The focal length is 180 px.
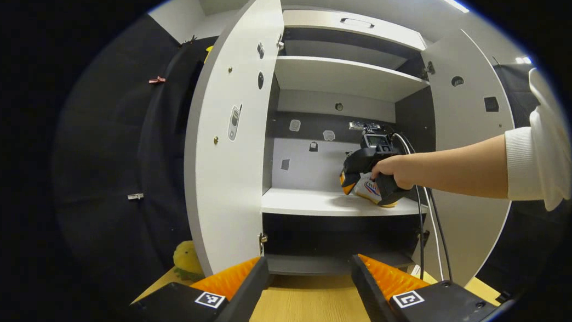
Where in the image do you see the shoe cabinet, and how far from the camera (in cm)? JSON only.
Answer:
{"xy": [342, 78], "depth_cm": 50.9}

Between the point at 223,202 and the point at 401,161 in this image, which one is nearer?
the point at 223,202

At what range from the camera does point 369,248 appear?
0.46 metres

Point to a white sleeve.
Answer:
[539,146]

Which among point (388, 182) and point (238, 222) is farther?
point (388, 182)

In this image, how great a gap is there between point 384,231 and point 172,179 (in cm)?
103.6

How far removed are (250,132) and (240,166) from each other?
7.4cm

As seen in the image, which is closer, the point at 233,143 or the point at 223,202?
the point at 223,202

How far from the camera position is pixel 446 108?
30.2 centimetres

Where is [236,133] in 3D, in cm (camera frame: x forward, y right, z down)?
(24.0, -7.0, -4.5)

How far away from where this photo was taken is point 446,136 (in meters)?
0.31

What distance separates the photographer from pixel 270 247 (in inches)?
19.76

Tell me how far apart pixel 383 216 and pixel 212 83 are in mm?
751

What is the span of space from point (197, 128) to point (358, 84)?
57.6 centimetres

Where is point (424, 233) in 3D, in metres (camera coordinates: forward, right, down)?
(0.333, 0.383, 0.225)

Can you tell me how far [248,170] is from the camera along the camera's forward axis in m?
0.30

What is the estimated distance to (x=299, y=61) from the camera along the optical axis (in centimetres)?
43.7

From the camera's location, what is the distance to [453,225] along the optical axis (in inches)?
9.41

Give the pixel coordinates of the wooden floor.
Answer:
[298,311]

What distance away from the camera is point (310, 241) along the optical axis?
0.55 meters
